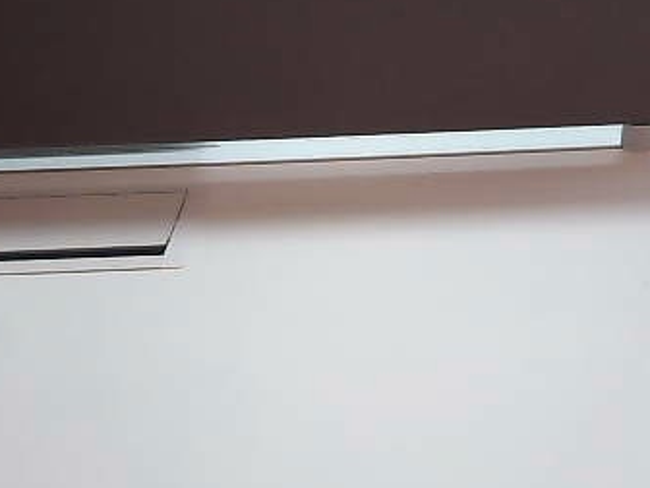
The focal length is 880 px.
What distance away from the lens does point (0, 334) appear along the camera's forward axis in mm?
452

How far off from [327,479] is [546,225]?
0.249m

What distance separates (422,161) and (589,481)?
1.098 feet

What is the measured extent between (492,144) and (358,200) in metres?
0.135

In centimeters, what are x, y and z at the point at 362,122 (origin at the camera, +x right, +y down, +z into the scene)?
(2.6, -8.4, 60.6)

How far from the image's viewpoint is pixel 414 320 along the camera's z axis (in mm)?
440

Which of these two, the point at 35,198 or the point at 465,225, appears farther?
the point at 35,198

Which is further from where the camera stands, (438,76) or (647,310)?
(438,76)

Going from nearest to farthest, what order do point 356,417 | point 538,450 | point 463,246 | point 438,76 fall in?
point 538,450 → point 356,417 → point 463,246 → point 438,76

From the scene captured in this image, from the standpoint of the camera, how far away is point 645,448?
0.346 metres

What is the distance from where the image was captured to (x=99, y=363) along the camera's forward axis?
0.423 m

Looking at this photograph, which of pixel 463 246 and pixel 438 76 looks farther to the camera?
pixel 438 76

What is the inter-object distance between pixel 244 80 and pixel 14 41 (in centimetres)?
14.8

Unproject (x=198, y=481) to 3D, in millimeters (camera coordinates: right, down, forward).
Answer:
(-49, 92, 345)

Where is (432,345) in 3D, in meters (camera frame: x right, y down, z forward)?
(0.051, 0.049, 0.418)

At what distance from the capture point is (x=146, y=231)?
54.9 centimetres

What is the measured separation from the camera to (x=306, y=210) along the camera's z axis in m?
0.565

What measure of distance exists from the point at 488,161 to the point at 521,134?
5.3 centimetres

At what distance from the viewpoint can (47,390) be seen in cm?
40.6

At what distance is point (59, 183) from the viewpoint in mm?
629

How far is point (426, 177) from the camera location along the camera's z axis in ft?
1.979

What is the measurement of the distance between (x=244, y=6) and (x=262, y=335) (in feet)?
0.770

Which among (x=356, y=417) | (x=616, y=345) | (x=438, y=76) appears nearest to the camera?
(x=356, y=417)
